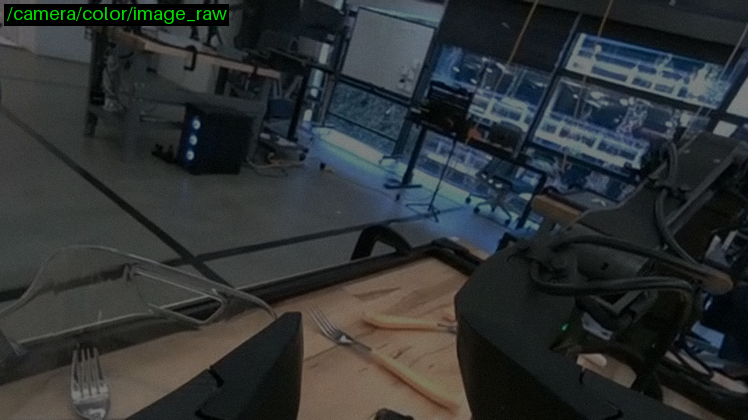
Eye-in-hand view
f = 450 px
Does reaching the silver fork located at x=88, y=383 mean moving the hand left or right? left
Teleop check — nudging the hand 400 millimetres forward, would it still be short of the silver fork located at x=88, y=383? nope
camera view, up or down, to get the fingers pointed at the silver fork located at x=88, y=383 down
